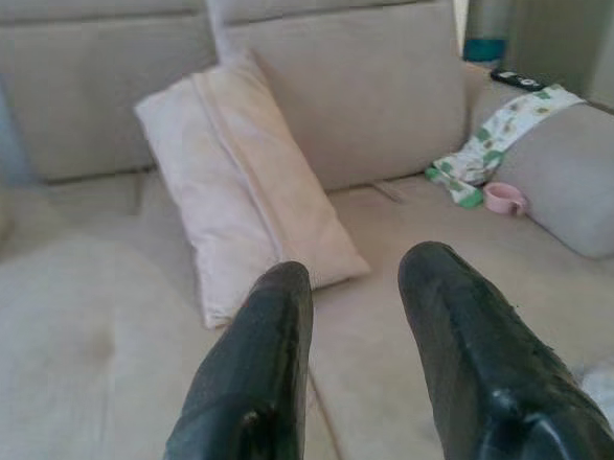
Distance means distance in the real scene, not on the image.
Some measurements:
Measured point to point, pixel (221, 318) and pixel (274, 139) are 33.3 cm apart.
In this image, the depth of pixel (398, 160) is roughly 101.6 cm.
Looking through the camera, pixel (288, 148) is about 77.9 cm away.
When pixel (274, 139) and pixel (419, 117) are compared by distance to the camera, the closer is pixel (274, 139).
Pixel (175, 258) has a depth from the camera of 84.0 cm.
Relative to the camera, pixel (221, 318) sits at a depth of 67.1 cm.
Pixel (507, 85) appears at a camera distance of 103.8 cm.
